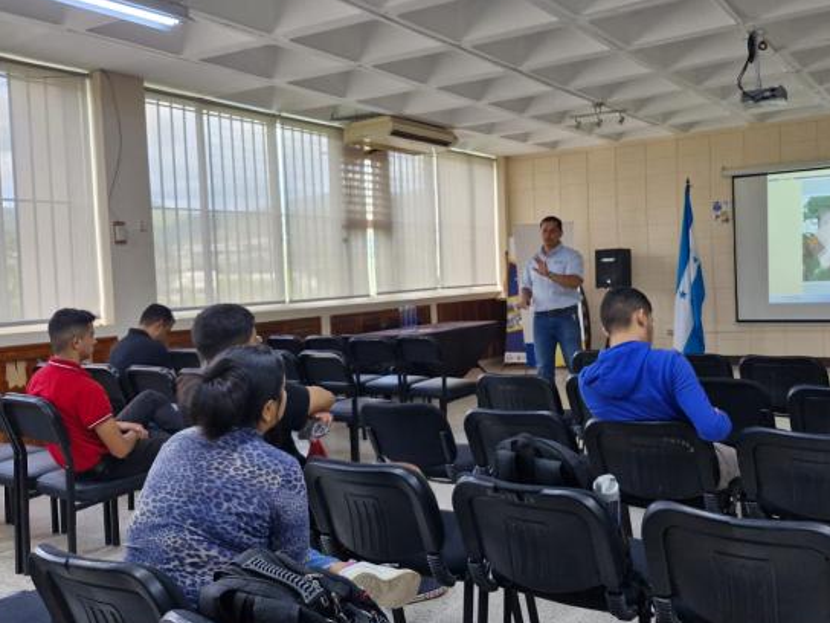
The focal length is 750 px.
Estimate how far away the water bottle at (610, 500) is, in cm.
202.1
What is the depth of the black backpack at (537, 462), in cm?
211.3
